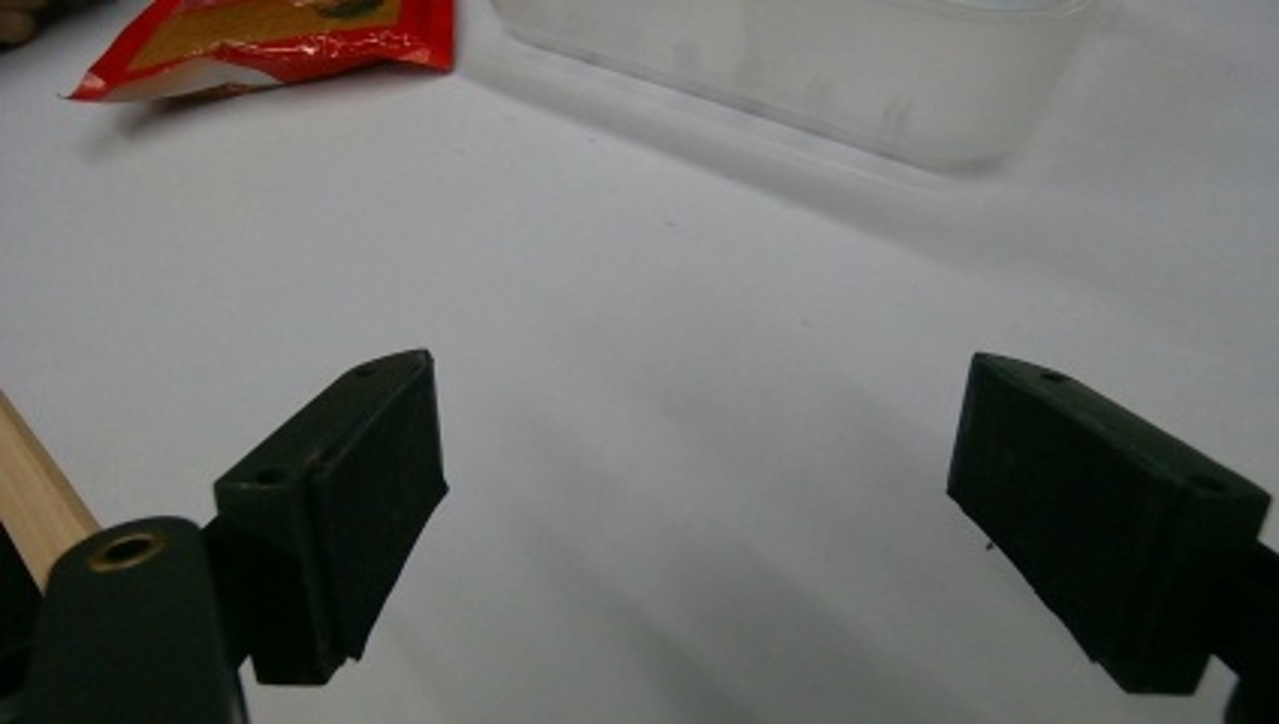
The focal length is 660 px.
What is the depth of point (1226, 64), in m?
0.20
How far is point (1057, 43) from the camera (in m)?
0.15
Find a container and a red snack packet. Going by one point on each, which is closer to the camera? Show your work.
Container: pixel (918, 79), depth ≈ 17.2 cm
Red snack packet: pixel (200, 46), depth ≈ 26.5 cm
Compare the depths: 17.2 < 26.5
Closer to the camera: container
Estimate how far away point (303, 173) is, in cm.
23.7
